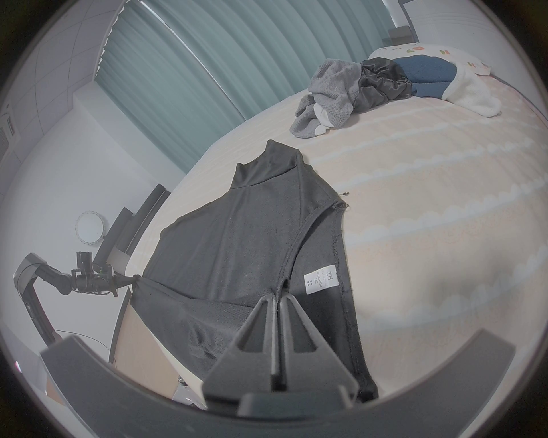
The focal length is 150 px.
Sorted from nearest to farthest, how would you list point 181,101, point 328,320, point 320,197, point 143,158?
point 328,320 < point 320,197 < point 181,101 < point 143,158

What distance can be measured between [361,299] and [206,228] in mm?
304

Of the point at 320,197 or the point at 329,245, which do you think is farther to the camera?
the point at 320,197

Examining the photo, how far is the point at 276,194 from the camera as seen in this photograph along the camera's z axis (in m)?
0.23

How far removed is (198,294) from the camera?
197 mm

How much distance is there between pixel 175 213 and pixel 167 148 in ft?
7.88

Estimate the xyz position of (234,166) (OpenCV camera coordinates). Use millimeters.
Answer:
(-131, -177, 467)

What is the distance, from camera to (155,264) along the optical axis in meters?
0.37

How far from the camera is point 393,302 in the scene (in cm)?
8.4

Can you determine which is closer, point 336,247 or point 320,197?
point 336,247

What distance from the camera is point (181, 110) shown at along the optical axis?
1475 mm

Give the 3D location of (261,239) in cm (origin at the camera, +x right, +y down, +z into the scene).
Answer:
(-1.7, 2.7, 19.7)

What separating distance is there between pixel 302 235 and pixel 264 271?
6.0cm

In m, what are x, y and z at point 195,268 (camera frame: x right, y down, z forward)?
(-0.143, 0.090, 0.244)

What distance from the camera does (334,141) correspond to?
0.24 meters

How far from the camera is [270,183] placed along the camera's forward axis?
0.26 meters

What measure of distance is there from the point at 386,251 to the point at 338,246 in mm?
46

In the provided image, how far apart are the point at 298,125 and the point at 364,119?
154 mm

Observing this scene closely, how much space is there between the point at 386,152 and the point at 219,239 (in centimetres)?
29.8

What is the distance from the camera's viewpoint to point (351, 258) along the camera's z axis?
12.5cm

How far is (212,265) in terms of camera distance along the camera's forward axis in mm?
221

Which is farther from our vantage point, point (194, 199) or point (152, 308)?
point (194, 199)

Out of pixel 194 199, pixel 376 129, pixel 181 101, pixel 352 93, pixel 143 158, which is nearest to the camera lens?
pixel 376 129
